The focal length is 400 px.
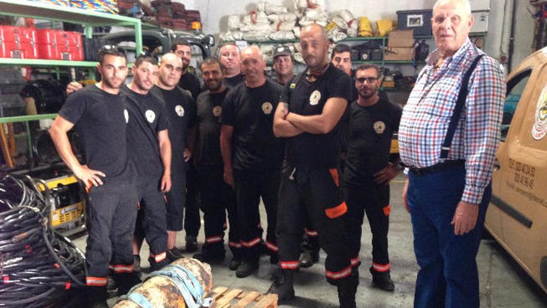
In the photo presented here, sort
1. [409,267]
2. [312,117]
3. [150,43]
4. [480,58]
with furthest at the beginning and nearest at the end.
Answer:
[150,43] → [409,267] → [312,117] → [480,58]

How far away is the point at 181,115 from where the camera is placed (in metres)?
3.46

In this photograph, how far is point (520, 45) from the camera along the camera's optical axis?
8062 mm

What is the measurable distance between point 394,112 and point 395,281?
4.61 ft

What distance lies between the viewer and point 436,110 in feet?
6.42

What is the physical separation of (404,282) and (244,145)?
1.74 meters

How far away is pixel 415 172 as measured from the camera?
2098 mm

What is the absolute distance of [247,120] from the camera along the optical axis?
3.24 meters

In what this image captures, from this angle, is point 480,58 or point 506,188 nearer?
point 480,58

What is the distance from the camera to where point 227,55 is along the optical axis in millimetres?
3740

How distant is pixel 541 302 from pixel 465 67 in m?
2.14

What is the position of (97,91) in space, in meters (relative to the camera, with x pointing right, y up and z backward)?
(-1.23, 0.44, -2.78)

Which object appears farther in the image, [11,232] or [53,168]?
[53,168]

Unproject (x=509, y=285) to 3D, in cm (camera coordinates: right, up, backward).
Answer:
(190, -106, -321)

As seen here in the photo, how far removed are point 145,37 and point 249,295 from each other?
446 cm

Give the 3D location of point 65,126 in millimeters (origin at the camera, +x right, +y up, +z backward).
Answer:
(-1380, 182, -2643)

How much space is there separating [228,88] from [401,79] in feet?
18.8

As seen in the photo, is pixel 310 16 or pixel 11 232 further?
pixel 310 16

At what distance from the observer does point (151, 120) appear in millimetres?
3090

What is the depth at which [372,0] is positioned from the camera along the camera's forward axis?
30.2 feet

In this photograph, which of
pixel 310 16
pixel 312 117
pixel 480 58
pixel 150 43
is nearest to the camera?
pixel 480 58

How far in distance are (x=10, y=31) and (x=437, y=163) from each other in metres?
3.82

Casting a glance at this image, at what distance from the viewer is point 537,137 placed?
2.68m
